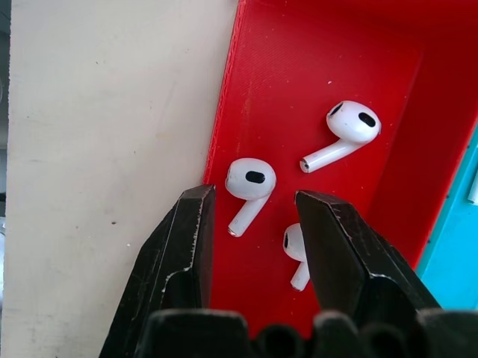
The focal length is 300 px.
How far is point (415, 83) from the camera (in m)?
0.11
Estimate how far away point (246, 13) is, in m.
0.10
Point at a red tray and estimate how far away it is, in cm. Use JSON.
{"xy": [399, 57], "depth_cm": 10.8}
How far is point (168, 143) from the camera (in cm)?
10.8
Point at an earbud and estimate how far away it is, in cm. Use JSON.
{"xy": [251, 178], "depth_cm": 10.1}
